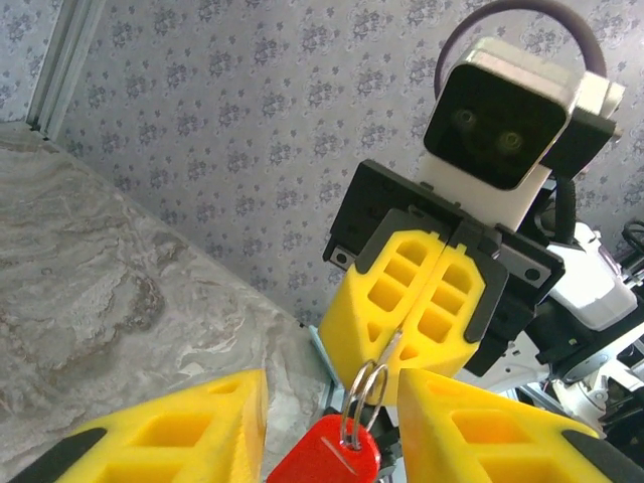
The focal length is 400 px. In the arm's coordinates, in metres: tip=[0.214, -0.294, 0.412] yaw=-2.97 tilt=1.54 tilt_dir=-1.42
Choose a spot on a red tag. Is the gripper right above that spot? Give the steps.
Red tag: pixel (327, 458)
Going straight down, the gripper lands: below the image
Gap right in the image ~ 0.019 m
Gap up in the image ~ 0.007 m
Image right, in the arm's axes = (cos(yaw), sin(yaw)) = (cos(-2.97), sin(-2.97)) = (-0.985, -0.171)
Image up, in the arm's axes = (-sin(yaw), cos(yaw)) = (0.171, -0.985)
Move = gap right * image right + gap up * image up = 0.019 * (-0.985, -0.171) + 0.007 * (0.171, -0.985) = (-0.018, -0.010) m
Goal = tip + move = (0.214, -0.294) + (-0.018, -0.010) = (0.196, -0.304) m
Length of the move = sqrt((-0.018)**2 + (-0.010)**2) = 0.021 m
Lined up (within 0.02 m)? 0.021 >= 0.02, so no
